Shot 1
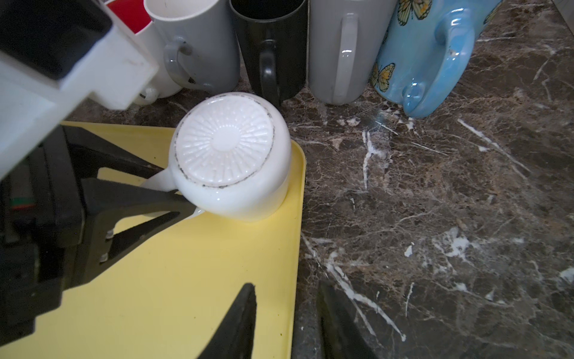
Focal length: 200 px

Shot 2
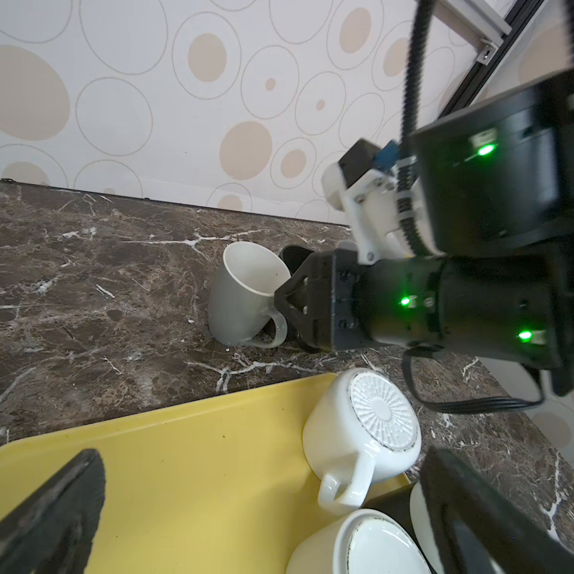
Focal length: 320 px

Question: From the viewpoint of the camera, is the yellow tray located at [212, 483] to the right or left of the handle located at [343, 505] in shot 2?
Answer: left

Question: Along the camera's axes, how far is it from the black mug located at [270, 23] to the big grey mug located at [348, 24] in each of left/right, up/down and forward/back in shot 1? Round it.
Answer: right: 7 cm / down: 1 cm / back: 2 cm

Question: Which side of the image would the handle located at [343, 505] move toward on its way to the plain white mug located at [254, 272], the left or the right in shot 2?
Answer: left

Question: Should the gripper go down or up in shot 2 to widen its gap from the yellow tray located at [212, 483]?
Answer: up

